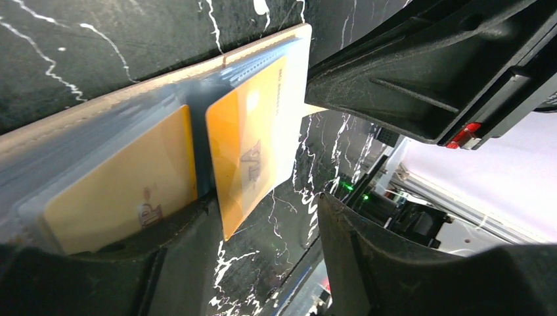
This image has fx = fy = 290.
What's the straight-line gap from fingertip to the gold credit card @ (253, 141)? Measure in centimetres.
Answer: 3.2 centimetres
